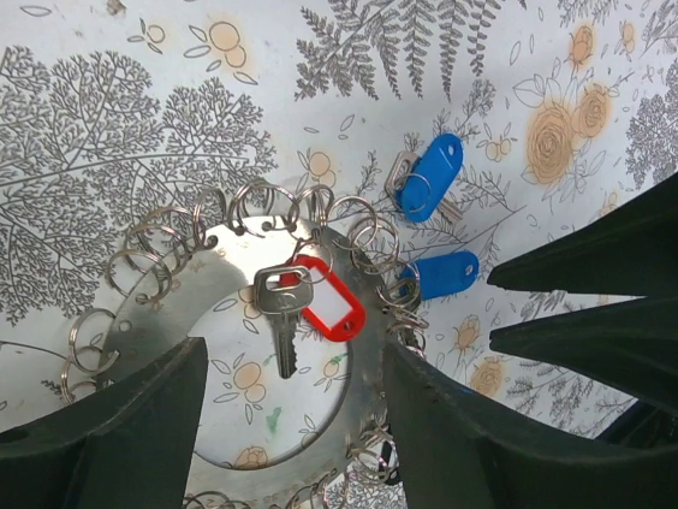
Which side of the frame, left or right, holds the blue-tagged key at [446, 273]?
right

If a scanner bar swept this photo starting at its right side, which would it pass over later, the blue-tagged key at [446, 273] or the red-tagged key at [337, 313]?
the red-tagged key

